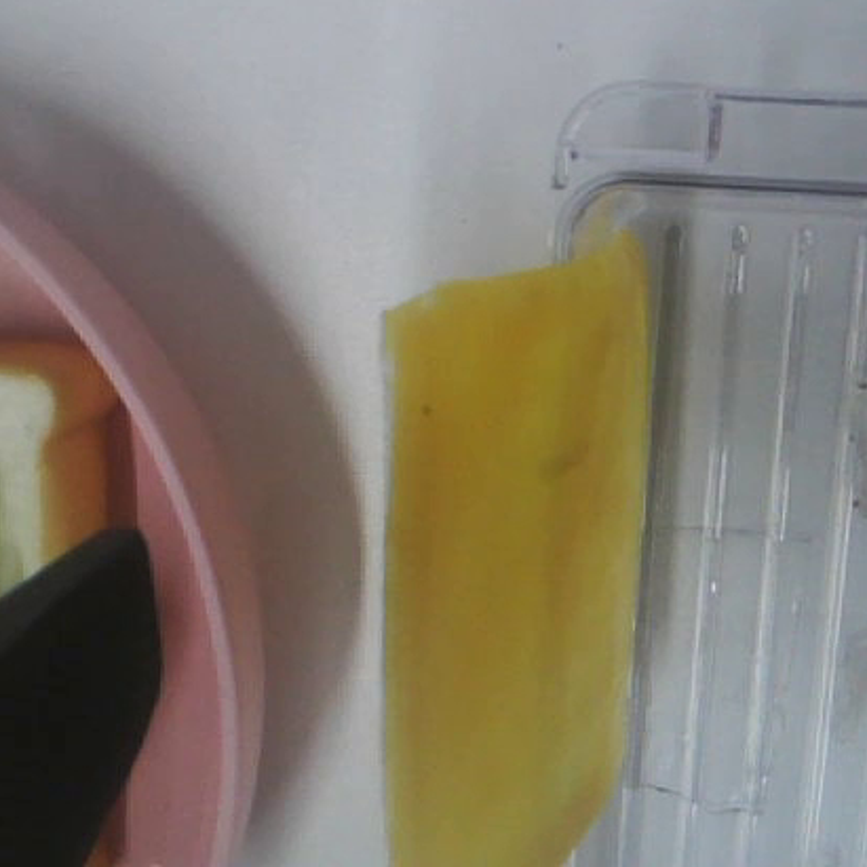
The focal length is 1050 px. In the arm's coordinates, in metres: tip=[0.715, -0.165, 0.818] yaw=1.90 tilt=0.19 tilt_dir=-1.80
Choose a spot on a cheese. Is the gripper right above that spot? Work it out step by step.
Cheese: at (513, 553)
Going straight down, the gripper lands at: (535, 547)
Gap right in the picture ≈ -0.002 m
Gap up in the picture ≈ 0.000 m
Picture right, in the arm's axes = (cos(yaw), sin(yaw)) = (cos(1.90), sin(1.90)) = (-0.323, 0.946)
Picture up, in the arm's axes = (-sin(yaw), cos(yaw)) = (-0.946, -0.323)
Move = gap right · picture right + gap up · picture up = -0.002 · (-0.323, 0.946) + 0.000 · (-0.946, -0.323) = (0.001, -0.002) m
Goal = tip + move = (0.715, -0.165) + (0.001, -0.002) = (0.716, -0.167) m
Distance to move = √(0.001² + (-0.002)²) = 0.002 m
Lined up (within 0.02 m)? 0.002 < 0.02, so yes
